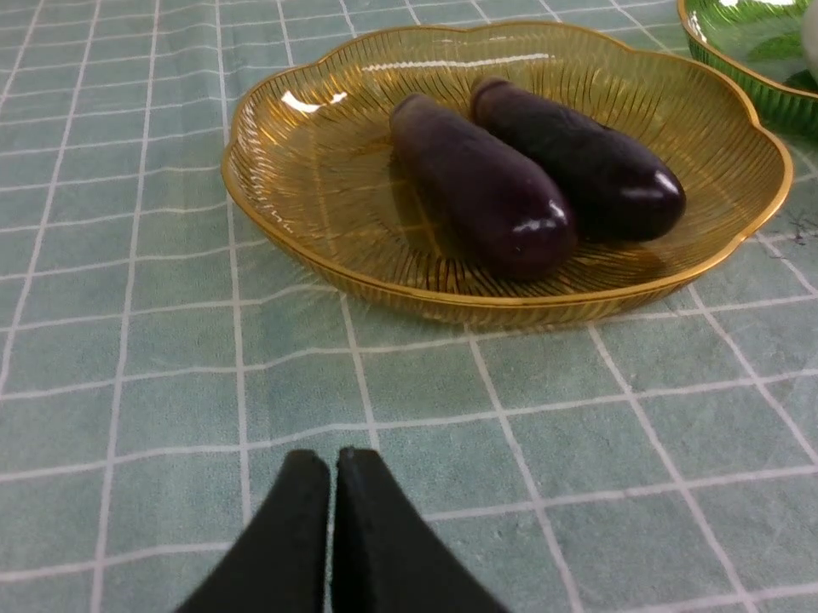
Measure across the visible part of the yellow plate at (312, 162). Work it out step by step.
True size ~ 23.6 cm
Edge pixels: (222, 175), (792, 175)
Apparent size = 792 - 222 = 570 px
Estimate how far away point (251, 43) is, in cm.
54.3
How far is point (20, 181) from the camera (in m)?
0.424
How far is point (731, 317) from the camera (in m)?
0.310
